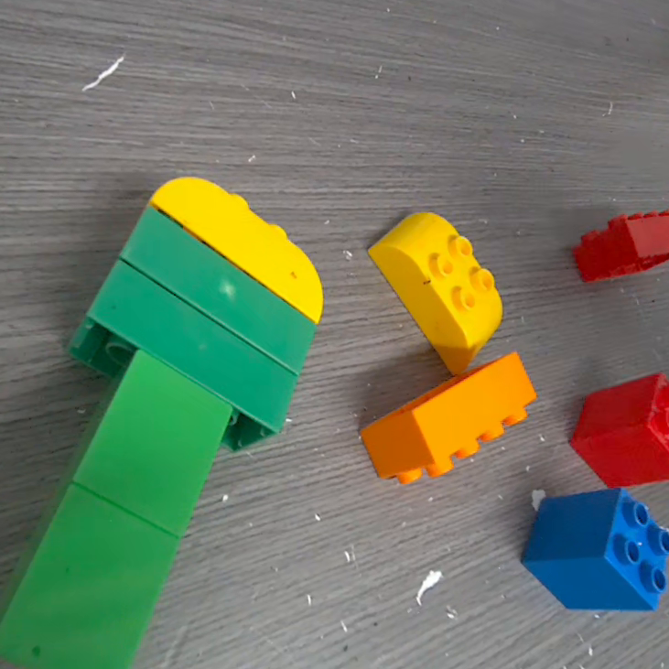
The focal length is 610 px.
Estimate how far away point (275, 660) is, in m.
0.194
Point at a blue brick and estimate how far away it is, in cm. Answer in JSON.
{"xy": [598, 550], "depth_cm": 22.9}
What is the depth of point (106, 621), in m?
0.143
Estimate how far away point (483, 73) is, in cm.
34.0
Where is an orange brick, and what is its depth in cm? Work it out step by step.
Pixel: (464, 413)
Endpoints: (374, 467), (529, 380)
Apparent size = √((529 − 374)² + (467 − 380)²) = 178 px
Real size ≈ 6.8 cm
Depth = focal length × real size / apparent size = 610 × 6.8 / 178 = 23.3 cm
